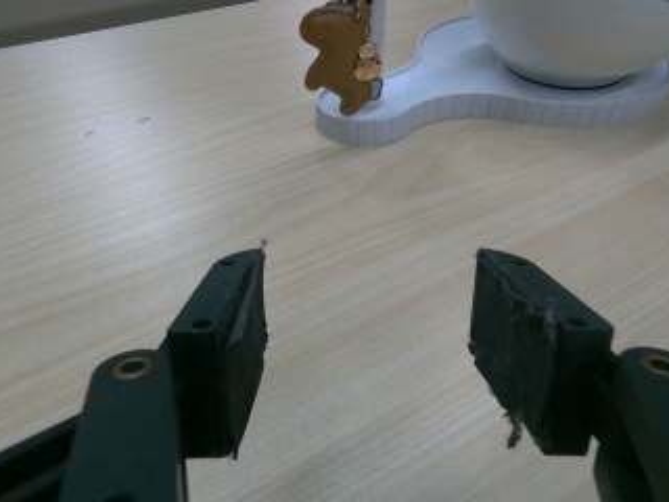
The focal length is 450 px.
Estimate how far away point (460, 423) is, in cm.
14.3
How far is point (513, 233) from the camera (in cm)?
21.4
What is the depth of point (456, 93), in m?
0.271
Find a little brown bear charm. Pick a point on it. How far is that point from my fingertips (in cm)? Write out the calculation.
Where the fingertips would meet: at (375, 277), depth: about 11.2 cm
Little brown bear charm: at (335, 26), depth: about 22.1 cm
Ahead = object depth - fingertip depth = 22.1 - 11.2 = 10.9 cm
Right of the fingertips: about -0.9 cm
Down from the fingertips: about -11.6 cm
Distance = sqrt(ahead^2 + right^2 + down^2) = sqrt(10.9^2 + (-0.9)^2 + (-11.6)^2) = 15.9 cm
